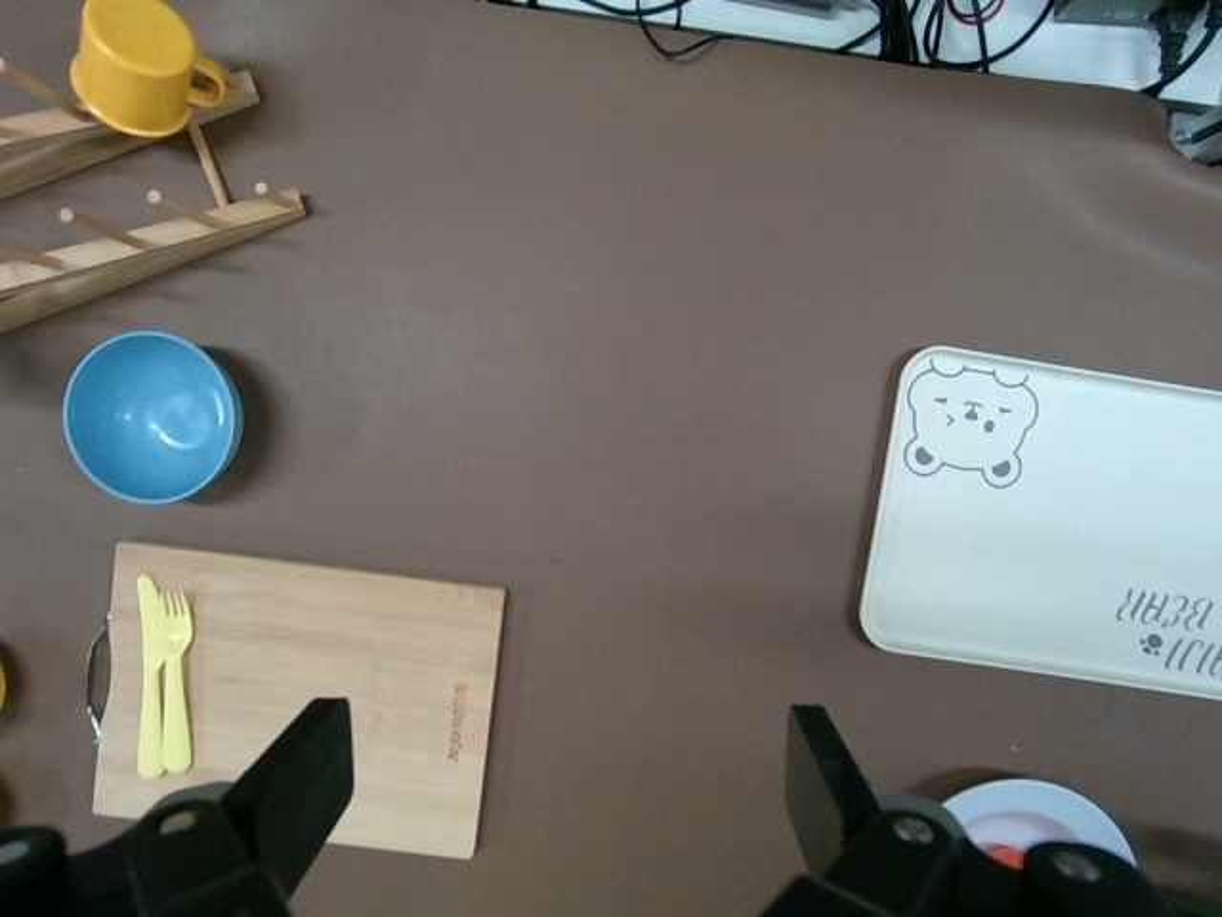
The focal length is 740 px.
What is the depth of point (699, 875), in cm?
65.3
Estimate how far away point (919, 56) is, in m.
0.63
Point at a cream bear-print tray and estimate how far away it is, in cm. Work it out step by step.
Location: (1051, 520)
Endpoints: (1038, 671), (1083, 370)
Size in the image = sqrt((1083 - 1038)^2 + (671 - 370)^2) = 304 px
True size: about 26.4 cm
Distance from the camera = focal length * true size / size in the image = 740 * 26.4 / 304 = 64.3 cm
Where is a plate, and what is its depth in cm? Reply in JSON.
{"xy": [1003, 812], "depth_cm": 63.7}
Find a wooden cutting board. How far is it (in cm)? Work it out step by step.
Location: (291, 635)
Endpoints: (112, 678), (489, 724)
Size in the image = sqrt((489 - 112)^2 + (724 - 678)^2) = 380 px
True size: about 32.5 cm
Distance from the camera = focal length * true size / size in the image = 740 * 32.5 / 380 = 63.3 cm
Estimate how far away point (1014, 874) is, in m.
0.10
